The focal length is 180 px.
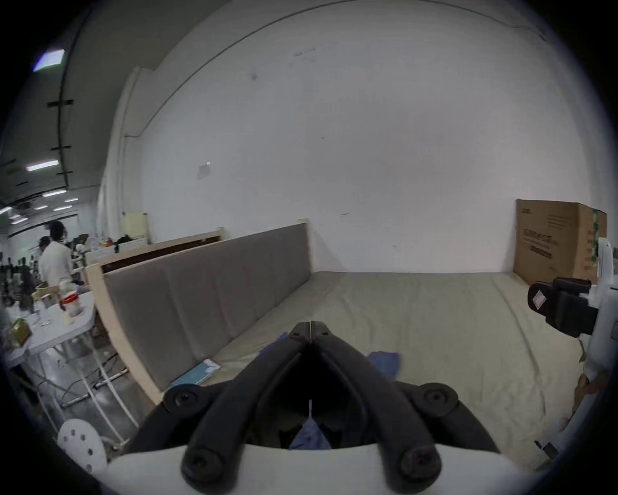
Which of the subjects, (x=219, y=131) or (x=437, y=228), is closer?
(x=437, y=228)

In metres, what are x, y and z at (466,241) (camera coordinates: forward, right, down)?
(0.871, 0.981, -0.045)

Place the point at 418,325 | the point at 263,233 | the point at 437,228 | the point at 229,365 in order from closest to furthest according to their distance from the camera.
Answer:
the point at 229,365
the point at 418,325
the point at 263,233
the point at 437,228

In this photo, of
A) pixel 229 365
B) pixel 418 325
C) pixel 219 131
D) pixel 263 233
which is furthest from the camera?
pixel 219 131

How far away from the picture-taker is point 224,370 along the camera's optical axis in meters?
0.434

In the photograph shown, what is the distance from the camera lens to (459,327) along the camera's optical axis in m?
0.470

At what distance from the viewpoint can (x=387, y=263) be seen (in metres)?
1.122

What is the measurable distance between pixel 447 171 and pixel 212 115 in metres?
2.158

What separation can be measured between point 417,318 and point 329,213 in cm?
83.9

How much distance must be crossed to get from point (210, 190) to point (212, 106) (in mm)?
974

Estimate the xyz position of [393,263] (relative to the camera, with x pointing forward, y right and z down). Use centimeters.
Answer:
(110.3, 54.6, 10.0)

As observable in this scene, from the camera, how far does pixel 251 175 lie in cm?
137.5

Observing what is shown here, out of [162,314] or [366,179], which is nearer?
[162,314]

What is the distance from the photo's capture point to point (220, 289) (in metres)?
0.560

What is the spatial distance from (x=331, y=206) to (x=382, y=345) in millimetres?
912

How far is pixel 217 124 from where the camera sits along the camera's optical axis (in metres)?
1.419

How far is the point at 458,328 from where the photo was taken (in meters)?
0.469

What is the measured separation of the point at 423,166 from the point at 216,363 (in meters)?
1.375

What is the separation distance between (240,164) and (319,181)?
0.748 metres

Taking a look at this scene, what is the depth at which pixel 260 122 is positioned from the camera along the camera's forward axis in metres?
1.246

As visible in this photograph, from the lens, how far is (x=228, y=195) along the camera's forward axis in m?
1.509

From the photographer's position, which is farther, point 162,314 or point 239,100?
point 239,100

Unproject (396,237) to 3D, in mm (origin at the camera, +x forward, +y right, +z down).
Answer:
(1063, 545, -71)
